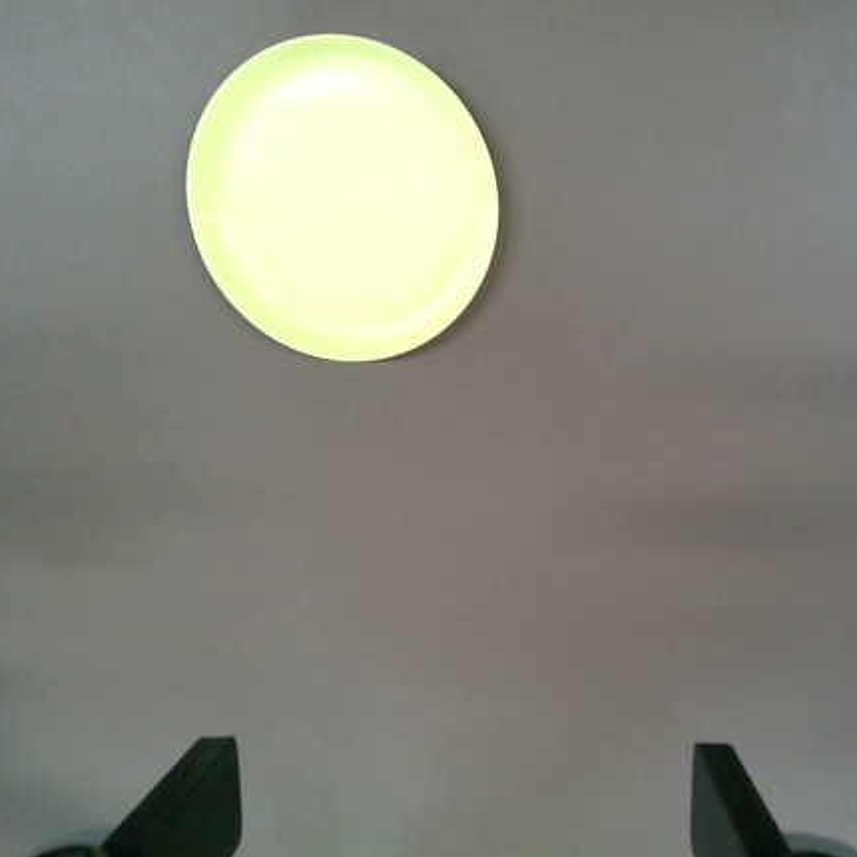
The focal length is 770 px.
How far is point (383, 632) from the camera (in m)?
0.58
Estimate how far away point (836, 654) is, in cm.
59.2
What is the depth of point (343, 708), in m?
0.61
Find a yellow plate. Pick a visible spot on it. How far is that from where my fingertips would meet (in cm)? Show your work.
Where the fingertips would meet: at (474, 762), depth ≈ 16.4 cm
Yellow plate: at (343, 196), depth ≈ 47.0 cm
Ahead = object depth - fingertip depth = 47.0 - 16.4 = 30.6 cm
Right of the fingertips ≈ -10.0 cm
Down from the fingertips ≈ -23.4 cm
Straight-line distance = √(ahead² + right² + down²) = √(30.6² + (-10.0)² + (-23.4)²) = 39.8 cm
